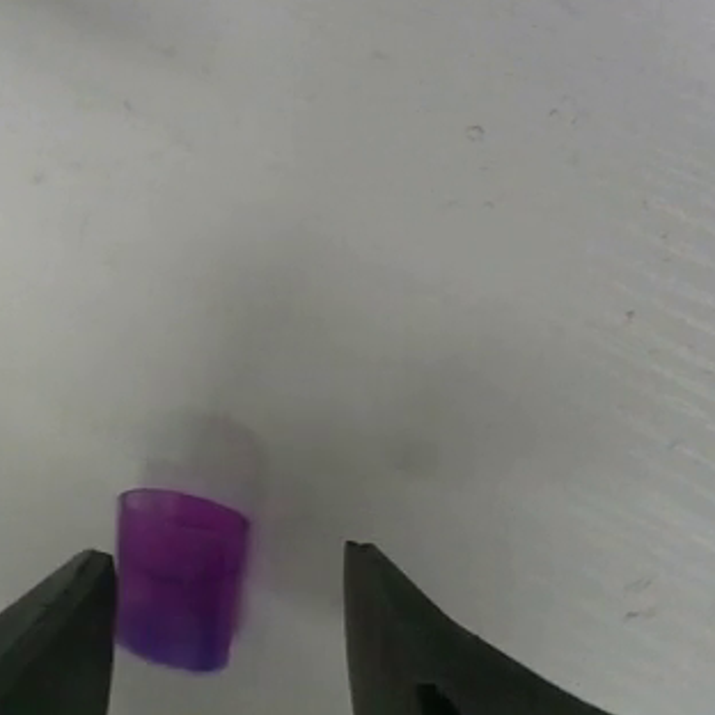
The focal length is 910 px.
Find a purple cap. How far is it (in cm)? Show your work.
Pixel: (182, 544)
Endpoints: (169, 666), (186, 495)
Span in the image = sqrt((186 - 169)^2 + (666 - 495)^2) = 172 px
Real span: about 3.3 cm
Depth = focal length * real span / span in the image = 910 * 3.3 / 172 = 17.5 cm
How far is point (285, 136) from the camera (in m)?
0.157
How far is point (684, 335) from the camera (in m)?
0.138
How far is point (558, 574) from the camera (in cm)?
15.4
